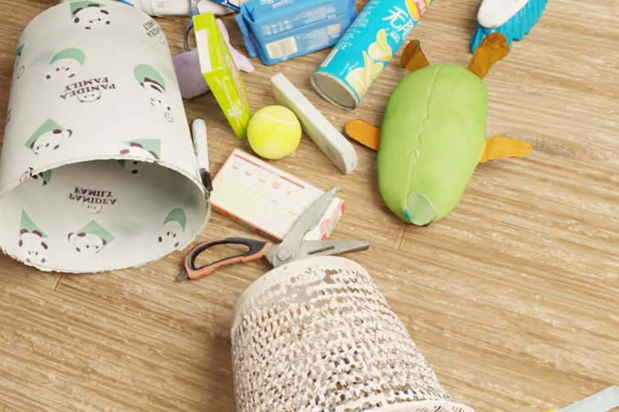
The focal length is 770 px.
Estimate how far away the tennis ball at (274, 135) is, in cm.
93.8
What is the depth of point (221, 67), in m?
0.919
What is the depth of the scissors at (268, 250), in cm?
86.0
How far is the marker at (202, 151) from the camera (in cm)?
94.5
